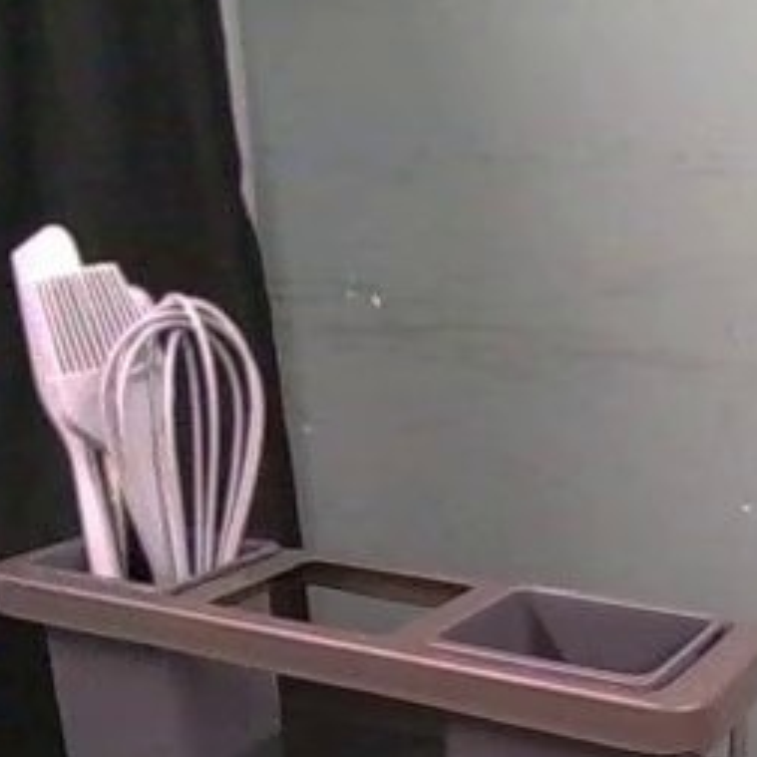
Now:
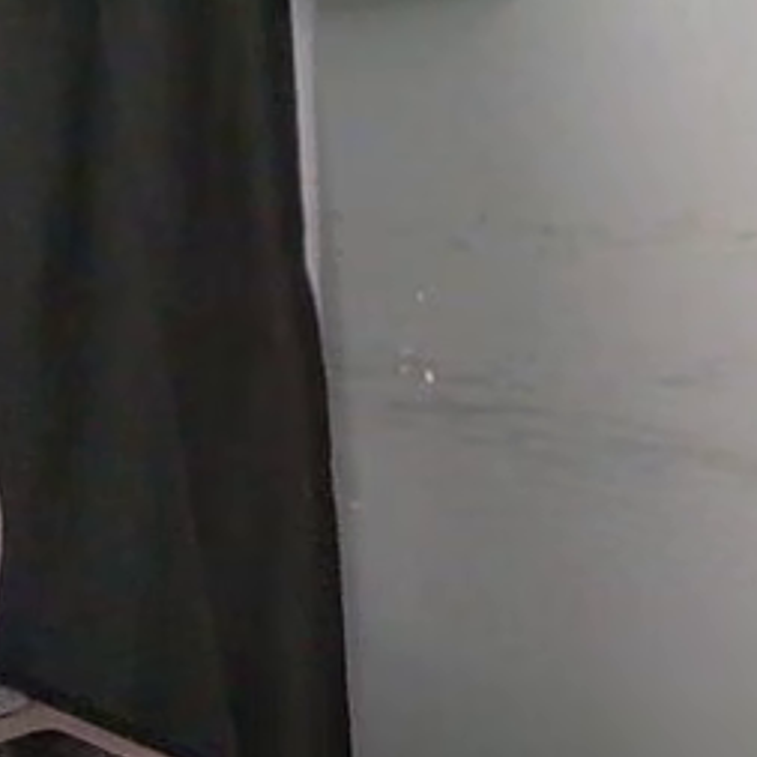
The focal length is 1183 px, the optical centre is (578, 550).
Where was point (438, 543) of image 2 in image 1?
[392, 455]
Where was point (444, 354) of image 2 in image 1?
[390, 279]
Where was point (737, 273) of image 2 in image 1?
[671, 192]
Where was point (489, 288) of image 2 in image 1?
[433, 215]
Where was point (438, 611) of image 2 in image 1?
[395, 520]
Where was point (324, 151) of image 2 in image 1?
[256, 88]
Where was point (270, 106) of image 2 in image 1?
[204, 46]
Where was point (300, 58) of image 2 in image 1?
out of view
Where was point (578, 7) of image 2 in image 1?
out of view
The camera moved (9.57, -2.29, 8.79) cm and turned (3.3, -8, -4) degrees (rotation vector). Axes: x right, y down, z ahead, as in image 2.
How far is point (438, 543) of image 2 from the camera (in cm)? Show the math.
Match in image 1: (392, 455)
Lens distortion: small
Corrected for the turn = (392, 455) rotated by (-3.3, 8, 4) degrees = (564, 517)
Disparity in x = 564 - 438 = 126 px
Pixels from centre = 564 - 578 = -14 px
Depth = (focal length · move right - pixels from centre · move ahead) / disparity = (1183 · 9.57 - (-14) · 8.79) / 126 = (11321.31 - (-123.06)) / 126 = 11444.37 / 126 = 90.8 cm
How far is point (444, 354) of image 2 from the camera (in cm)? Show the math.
Match in image 1: (390, 279)
Lens distortion: small
Corrected for the turn = (390, 279) rotated by (-3.3, 8, 4) degrees = (574, 346)
Disparity in x = 574 - 444 = 130 px
Pixels from centre = 574 - 578 = -4 px
Depth = (focal length · move right - pixels from centre · move ahead) / disparity = (1183 · 9.57 - (-4) · 8.79) / 130 = (11321.31 - (-35.16)) / 130 = 11356.47 / 130 = 87.4 cm
